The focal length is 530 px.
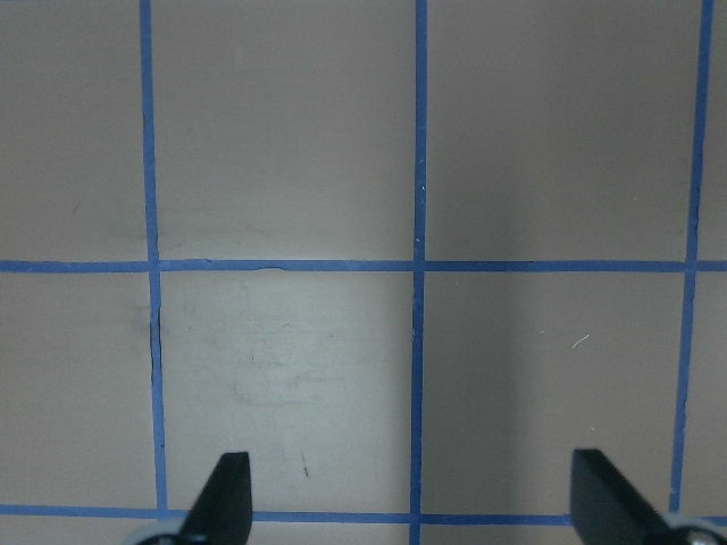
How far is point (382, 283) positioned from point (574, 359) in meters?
0.187

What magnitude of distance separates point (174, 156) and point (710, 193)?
47.3cm

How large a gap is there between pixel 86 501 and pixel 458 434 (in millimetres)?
358

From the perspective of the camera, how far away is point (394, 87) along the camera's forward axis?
0.456 meters

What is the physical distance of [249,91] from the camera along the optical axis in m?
0.460

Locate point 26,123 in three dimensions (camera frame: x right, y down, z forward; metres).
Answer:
(-0.305, -0.133, 0.467)

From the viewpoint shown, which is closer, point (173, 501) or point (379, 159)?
point (379, 159)

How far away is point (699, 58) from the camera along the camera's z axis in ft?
1.468

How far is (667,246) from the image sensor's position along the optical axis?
463 mm

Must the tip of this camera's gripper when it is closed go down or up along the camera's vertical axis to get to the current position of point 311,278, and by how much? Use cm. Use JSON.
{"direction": "up", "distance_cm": 5.2}

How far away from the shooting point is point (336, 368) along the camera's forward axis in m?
0.481

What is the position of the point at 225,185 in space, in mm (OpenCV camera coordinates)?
(-127, -77, 468)

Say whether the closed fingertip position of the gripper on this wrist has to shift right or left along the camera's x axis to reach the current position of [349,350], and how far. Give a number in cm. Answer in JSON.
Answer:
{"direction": "left", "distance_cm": 2.9}

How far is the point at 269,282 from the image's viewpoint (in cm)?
47.5

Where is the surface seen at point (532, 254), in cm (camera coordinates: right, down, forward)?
(14.5, -1.5, 46.7)

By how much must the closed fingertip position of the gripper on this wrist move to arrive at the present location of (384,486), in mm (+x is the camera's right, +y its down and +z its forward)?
(3, 142, 330)

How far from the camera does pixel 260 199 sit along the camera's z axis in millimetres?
468

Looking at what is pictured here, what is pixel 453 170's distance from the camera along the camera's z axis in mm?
462

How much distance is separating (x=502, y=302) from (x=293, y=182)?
21.5 cm

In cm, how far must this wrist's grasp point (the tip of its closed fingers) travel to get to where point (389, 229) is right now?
32.2

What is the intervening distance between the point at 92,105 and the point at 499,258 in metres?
0.385

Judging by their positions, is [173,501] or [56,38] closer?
[56,38]

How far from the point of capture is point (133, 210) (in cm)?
47.2

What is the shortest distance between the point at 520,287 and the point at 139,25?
407 millimetres
